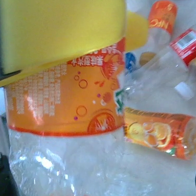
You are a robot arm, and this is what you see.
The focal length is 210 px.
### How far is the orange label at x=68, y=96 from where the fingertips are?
Around 3.9 cm to the orange label at x=68, y=96.

